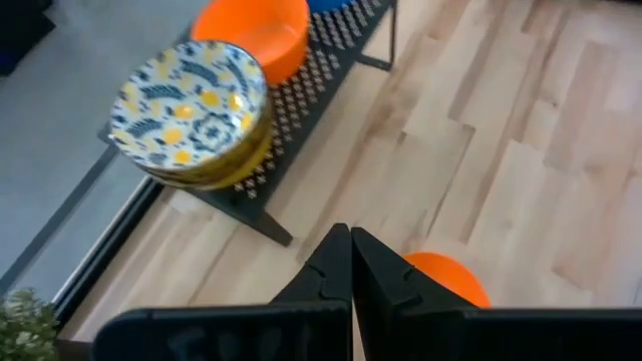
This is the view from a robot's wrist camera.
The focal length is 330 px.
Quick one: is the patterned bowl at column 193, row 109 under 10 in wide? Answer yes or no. yes
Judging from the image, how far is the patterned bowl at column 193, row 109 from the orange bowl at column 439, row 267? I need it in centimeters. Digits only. 28.6
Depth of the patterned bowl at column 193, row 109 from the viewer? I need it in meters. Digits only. 0.289
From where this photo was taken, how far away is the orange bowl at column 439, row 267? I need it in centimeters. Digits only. 33.5
